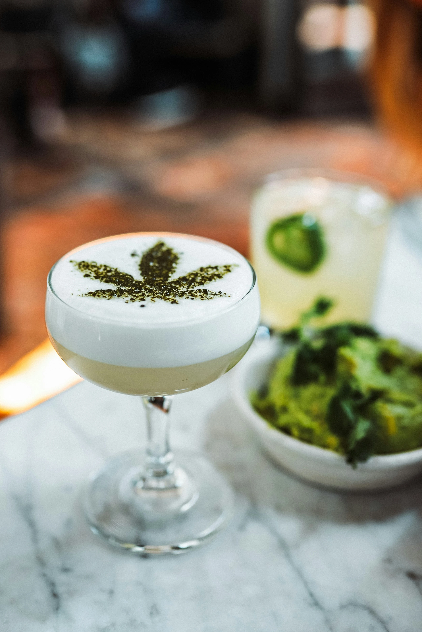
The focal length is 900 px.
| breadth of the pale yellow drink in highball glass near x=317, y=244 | 8.3 cm |
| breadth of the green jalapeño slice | 3.3 cm |
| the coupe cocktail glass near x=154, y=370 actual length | 13.8 cm |
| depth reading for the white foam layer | 36.4 cm |
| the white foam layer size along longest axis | 8.7 cm |
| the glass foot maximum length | 7.0 cm |
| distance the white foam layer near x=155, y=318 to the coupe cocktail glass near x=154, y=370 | 2.3 cm |
